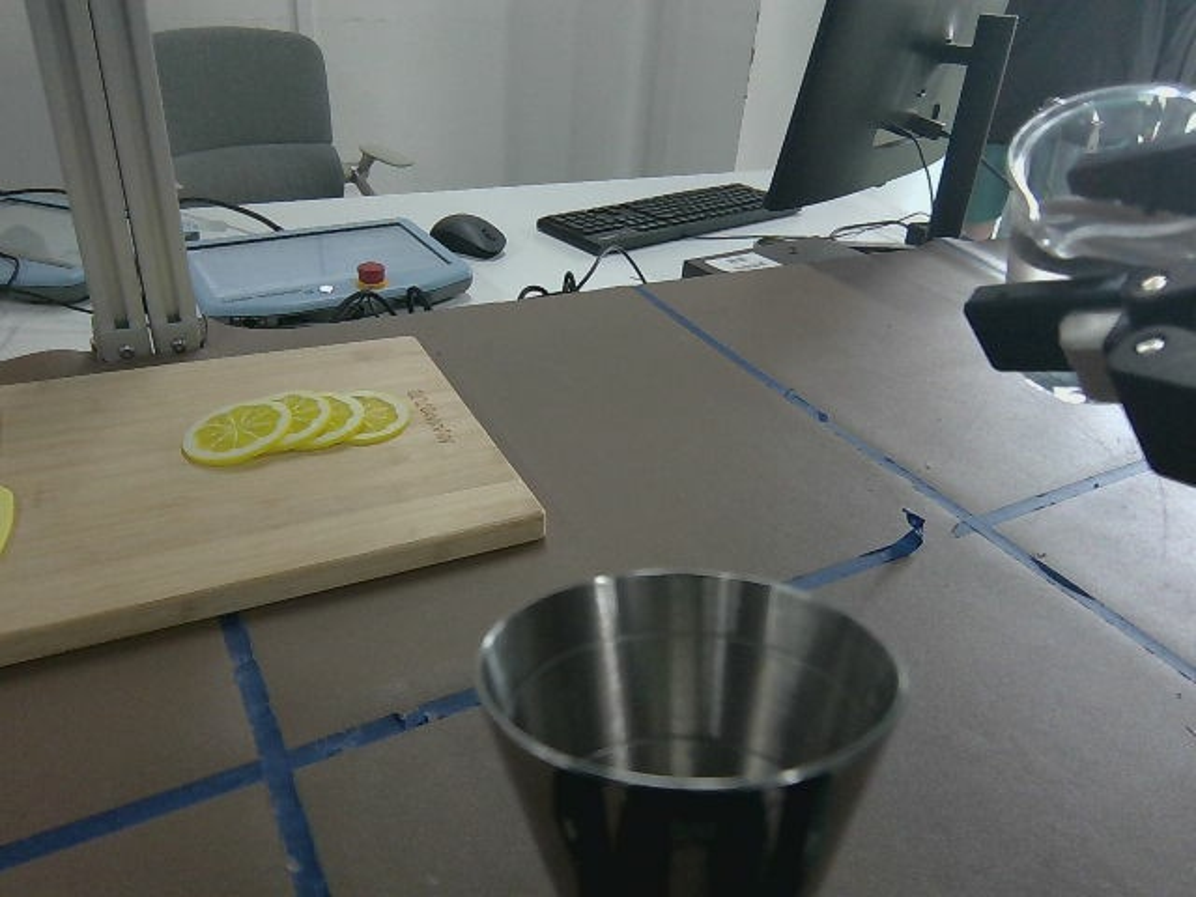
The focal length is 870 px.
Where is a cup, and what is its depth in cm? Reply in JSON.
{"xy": [692, 724], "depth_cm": 18.7}
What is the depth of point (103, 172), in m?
0.526
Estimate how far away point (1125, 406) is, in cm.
16.6
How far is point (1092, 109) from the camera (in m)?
0.199
